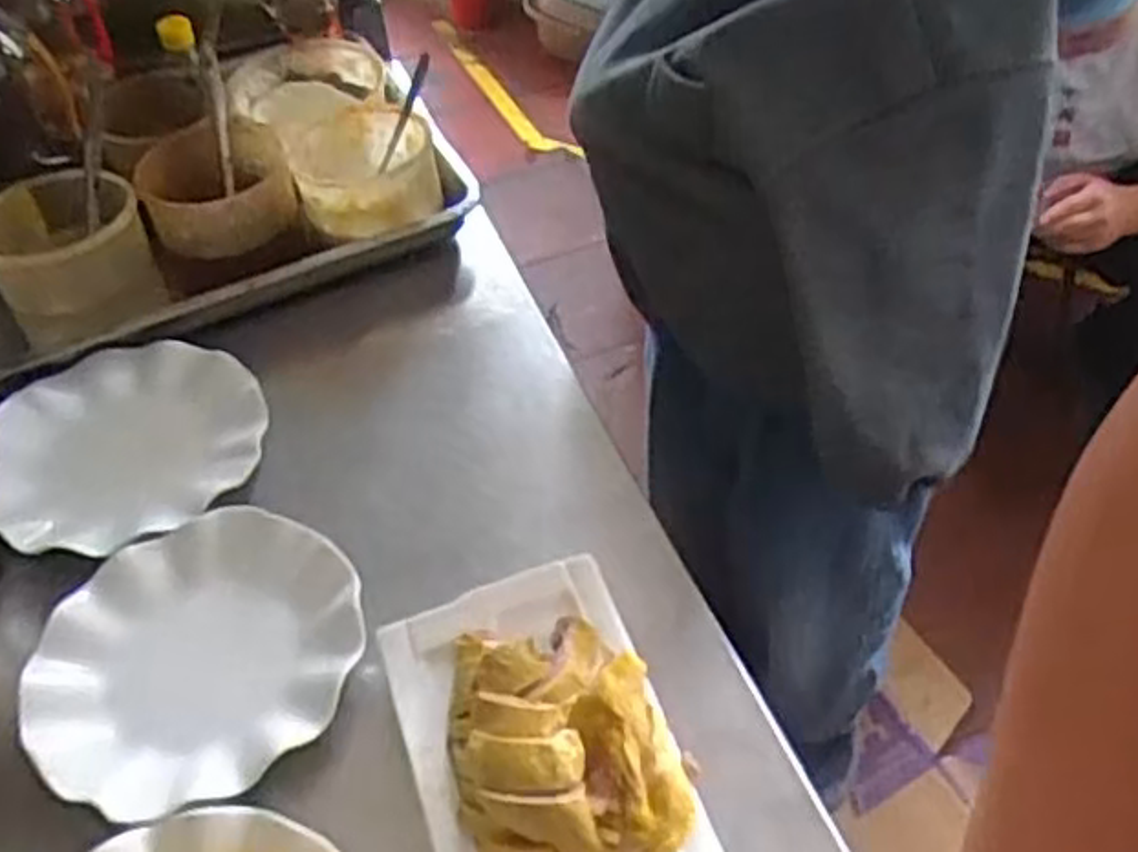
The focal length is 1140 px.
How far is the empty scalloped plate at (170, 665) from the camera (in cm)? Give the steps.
Edges: (27, 658), (362, 658)
True size ≈ 22.0 cm
Size in pixels = 362 − 27 = 335 px
Distance from the camera = focal length × true size / size in pixels = 1140 × 22.0 / 335 = 74.9 cm
